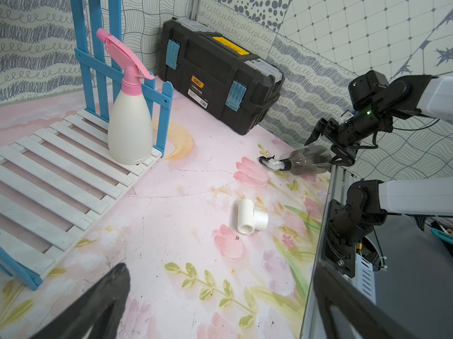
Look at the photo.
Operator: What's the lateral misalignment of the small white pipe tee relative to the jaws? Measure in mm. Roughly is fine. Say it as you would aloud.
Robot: right: sixty-two millimetres
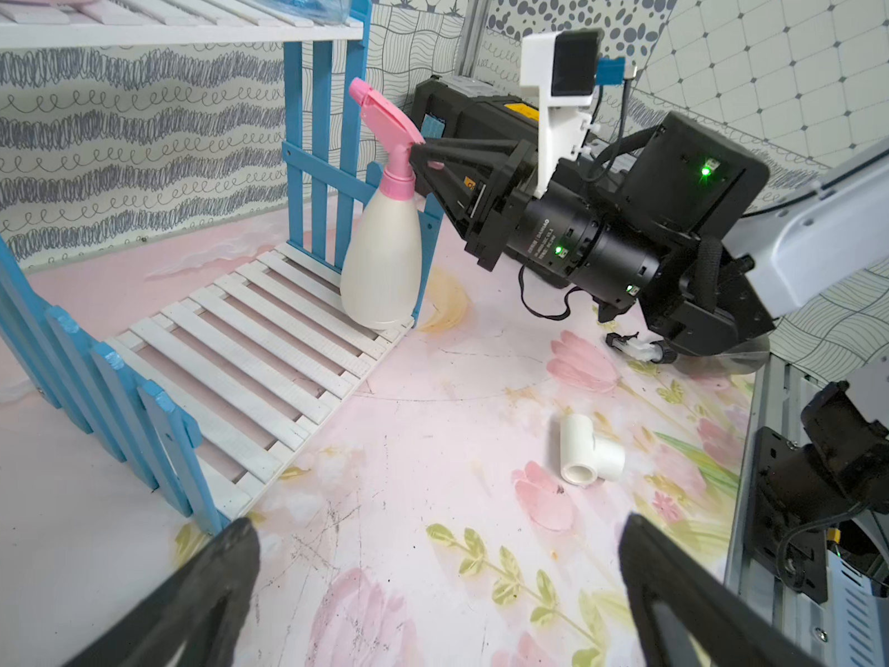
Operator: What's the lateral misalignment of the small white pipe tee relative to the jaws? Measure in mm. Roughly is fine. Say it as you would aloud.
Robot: right: one hundred fifty-three millimetres
